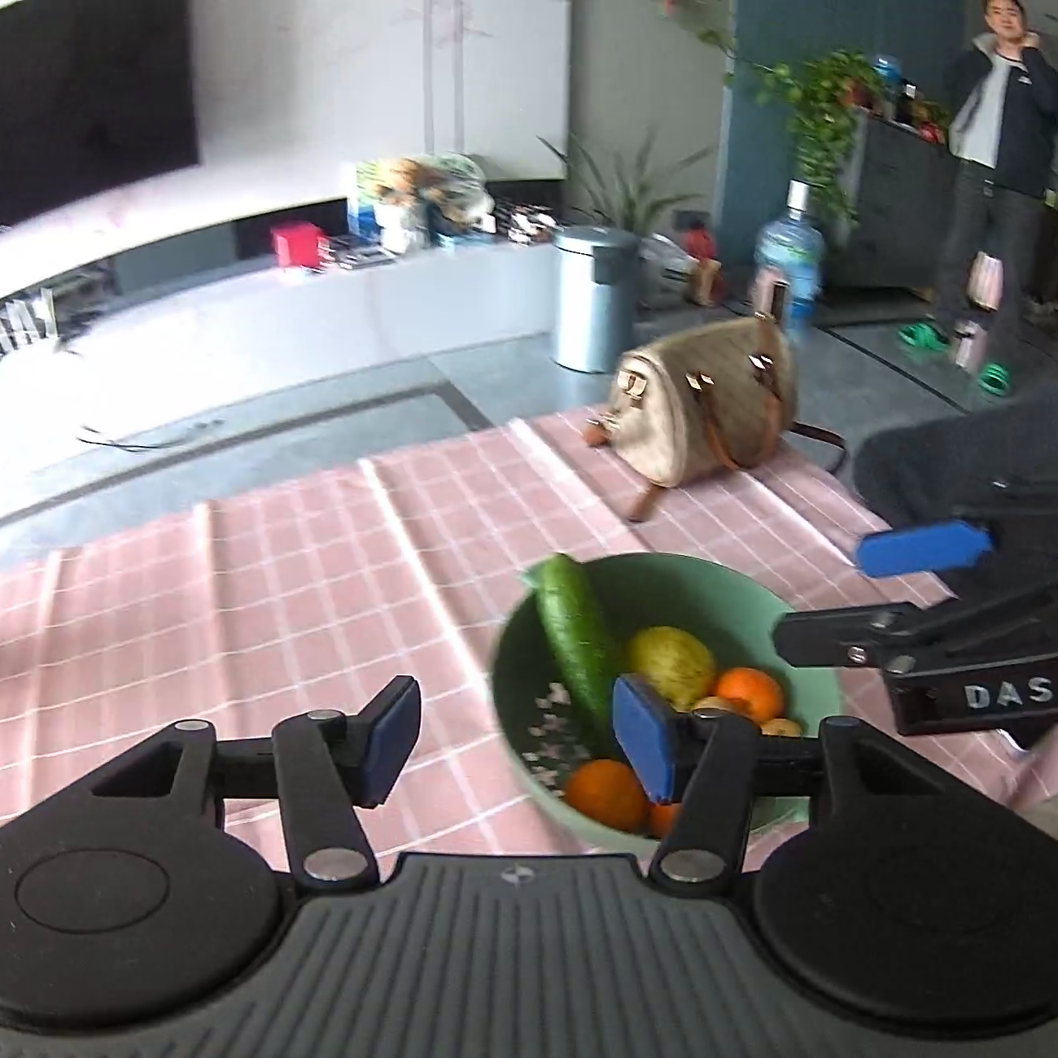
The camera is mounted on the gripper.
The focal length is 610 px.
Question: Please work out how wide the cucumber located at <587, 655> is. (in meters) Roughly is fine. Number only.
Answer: 0.03

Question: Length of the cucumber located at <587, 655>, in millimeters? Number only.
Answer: 97

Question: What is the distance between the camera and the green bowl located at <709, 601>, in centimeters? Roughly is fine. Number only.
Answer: 37

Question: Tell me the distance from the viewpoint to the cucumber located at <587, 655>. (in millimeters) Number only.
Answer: 318

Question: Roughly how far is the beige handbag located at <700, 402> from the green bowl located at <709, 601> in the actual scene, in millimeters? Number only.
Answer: 221

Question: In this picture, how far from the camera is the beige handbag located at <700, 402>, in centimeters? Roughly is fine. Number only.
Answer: 52

